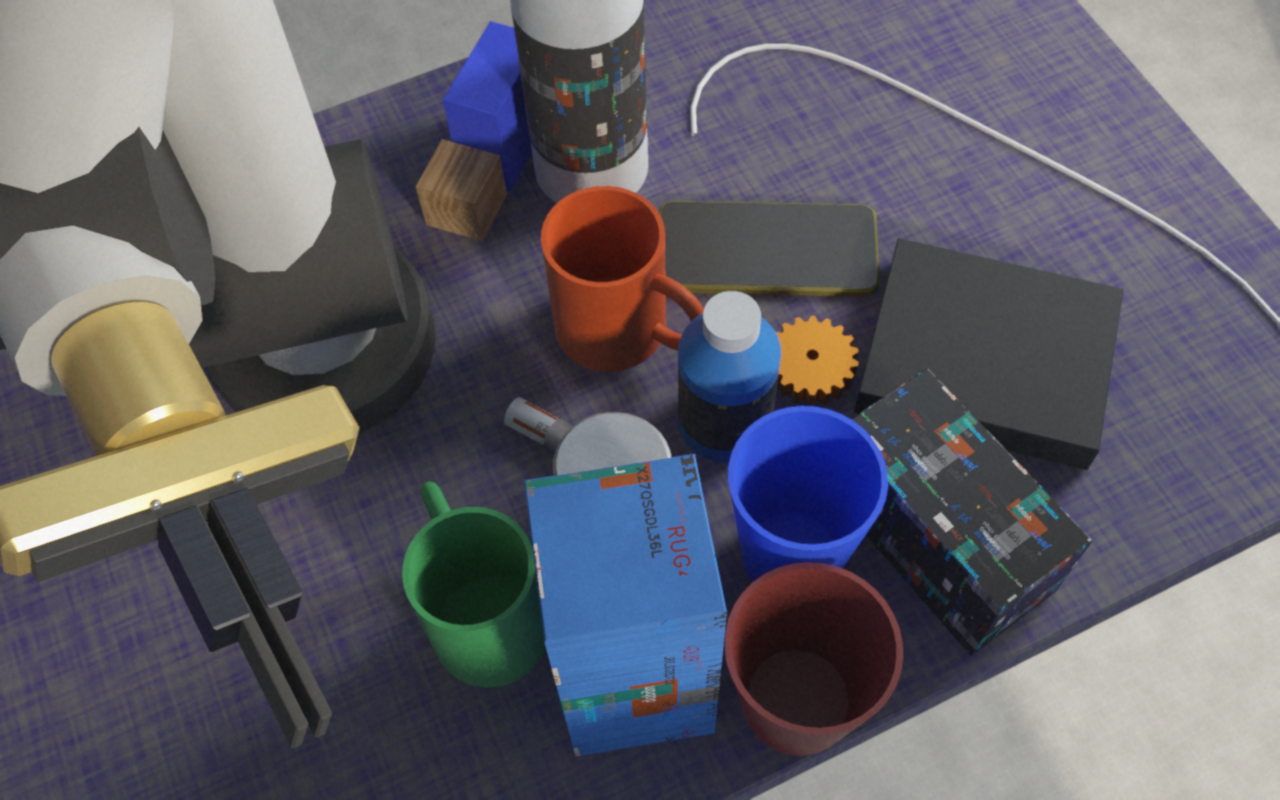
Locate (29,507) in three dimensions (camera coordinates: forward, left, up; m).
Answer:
(0.499, 0.232, -0.041)

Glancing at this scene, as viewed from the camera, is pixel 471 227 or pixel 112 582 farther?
pixel 471 227

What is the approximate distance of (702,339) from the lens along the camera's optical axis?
0.699 meters

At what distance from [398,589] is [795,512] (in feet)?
0.753

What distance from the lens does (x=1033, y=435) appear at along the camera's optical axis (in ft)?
2.464

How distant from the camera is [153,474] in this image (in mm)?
523

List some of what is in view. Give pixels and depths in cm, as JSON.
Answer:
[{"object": "cup", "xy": [804, 488], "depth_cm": 73.1}]

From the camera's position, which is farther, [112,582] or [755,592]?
[112,582]

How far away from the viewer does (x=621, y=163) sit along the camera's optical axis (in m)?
0.832

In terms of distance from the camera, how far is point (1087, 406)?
0.758m

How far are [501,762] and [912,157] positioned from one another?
0.474 metres

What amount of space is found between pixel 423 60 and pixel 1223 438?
66.62 inches

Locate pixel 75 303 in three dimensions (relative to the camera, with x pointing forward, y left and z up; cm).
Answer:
(53.6, 23.0, 3.9)

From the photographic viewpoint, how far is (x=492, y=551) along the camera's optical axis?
2.317ft

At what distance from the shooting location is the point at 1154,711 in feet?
5.405

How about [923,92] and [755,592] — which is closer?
[755,592]

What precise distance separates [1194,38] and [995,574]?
1.827m

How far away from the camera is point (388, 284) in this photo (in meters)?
0.698
